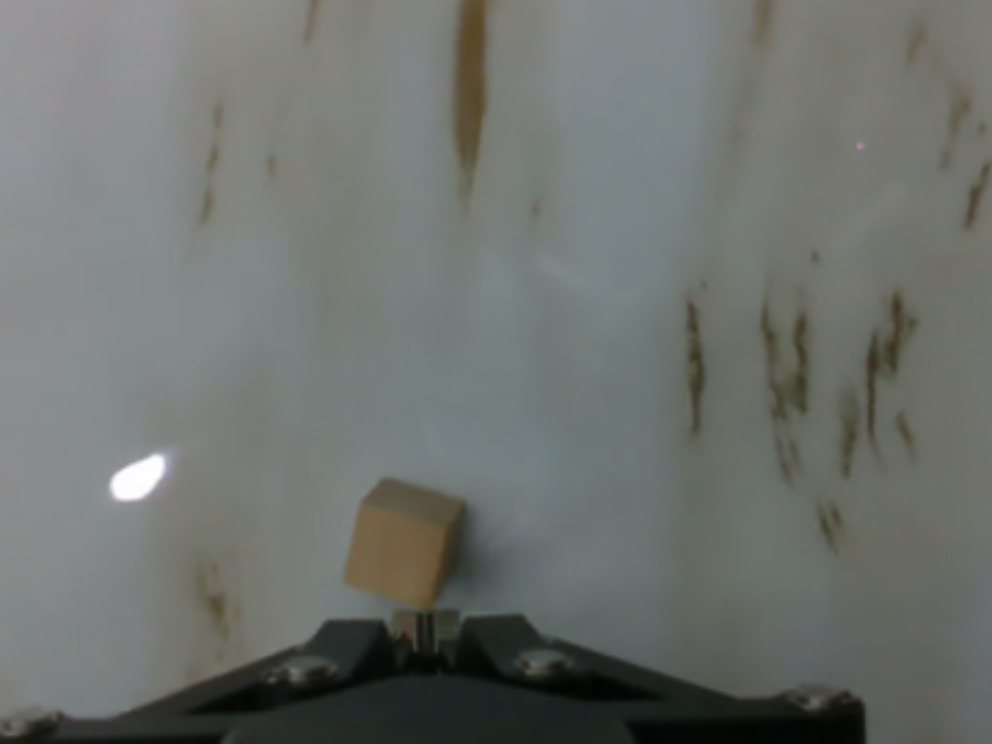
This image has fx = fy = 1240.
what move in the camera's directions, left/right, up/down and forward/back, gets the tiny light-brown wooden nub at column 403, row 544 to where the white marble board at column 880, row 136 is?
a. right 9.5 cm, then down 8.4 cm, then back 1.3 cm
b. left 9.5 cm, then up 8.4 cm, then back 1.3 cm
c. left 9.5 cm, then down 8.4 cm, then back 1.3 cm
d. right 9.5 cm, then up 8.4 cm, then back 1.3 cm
d
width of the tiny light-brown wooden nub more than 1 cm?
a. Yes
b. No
a
